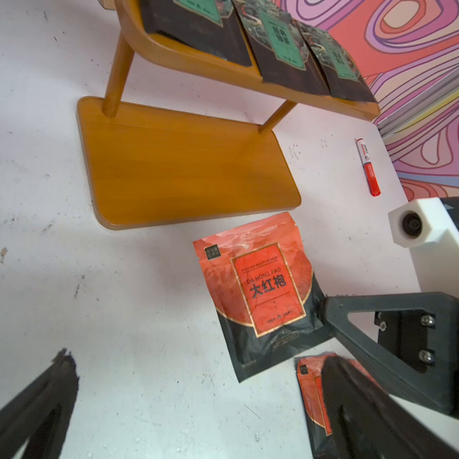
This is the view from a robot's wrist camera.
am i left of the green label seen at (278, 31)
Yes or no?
Yes.
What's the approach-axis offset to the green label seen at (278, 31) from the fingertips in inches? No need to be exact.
7 inches.
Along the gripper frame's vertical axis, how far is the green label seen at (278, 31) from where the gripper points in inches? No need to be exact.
Up by 5 inches.
